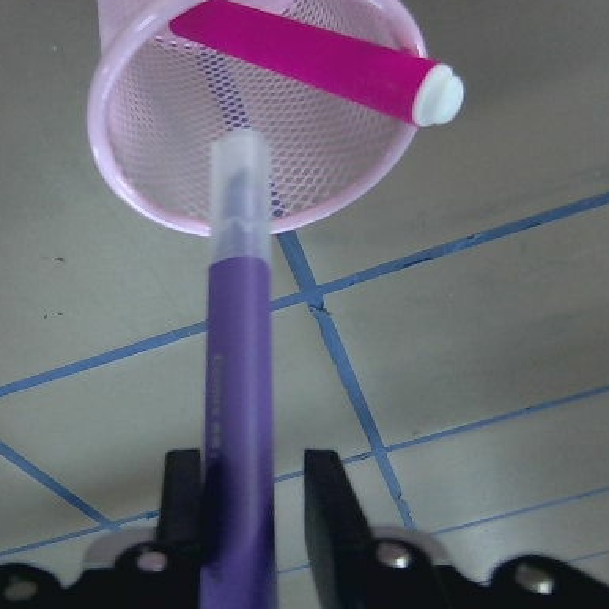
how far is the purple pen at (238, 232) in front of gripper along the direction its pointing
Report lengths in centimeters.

~1.2 cm.

